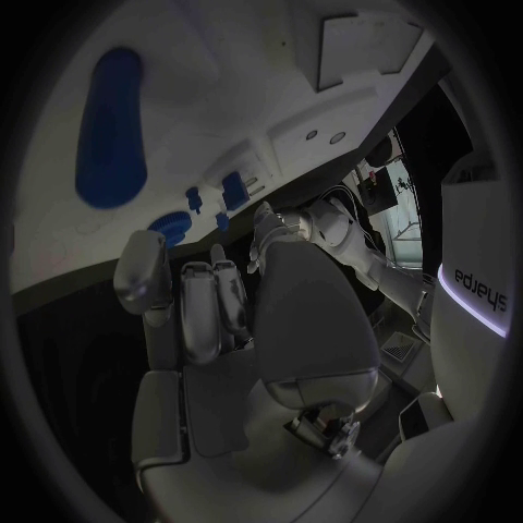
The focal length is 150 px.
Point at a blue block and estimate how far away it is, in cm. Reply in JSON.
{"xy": [234, 191], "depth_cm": 13.2}
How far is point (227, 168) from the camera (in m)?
0.124
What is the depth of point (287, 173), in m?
0.215
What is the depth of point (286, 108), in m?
0.085
